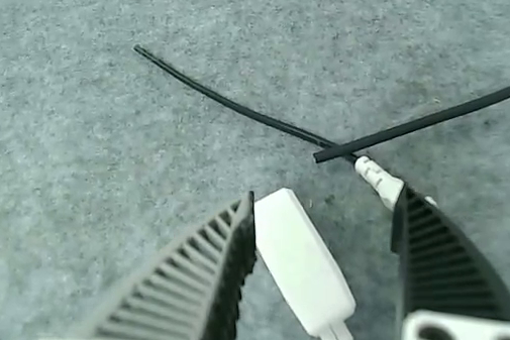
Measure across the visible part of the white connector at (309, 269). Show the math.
Real size ≈ 2.1 cm
Endpoints: (279, 287), (332, 257)
Apparent size = √((332 - 279)² + (287 - 257)²) = 61 px
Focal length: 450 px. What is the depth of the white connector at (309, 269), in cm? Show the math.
Depth = focal length × real size / apparent size = 450 × 2.1 / 61 = 15.5 cm
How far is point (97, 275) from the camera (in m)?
0.186
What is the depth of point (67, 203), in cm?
20.2
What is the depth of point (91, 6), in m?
0.255
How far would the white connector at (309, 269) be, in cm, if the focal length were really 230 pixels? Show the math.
Depth = focal length × real size / apparent size = 230 × 2.1 / 61 = 7.9 cm
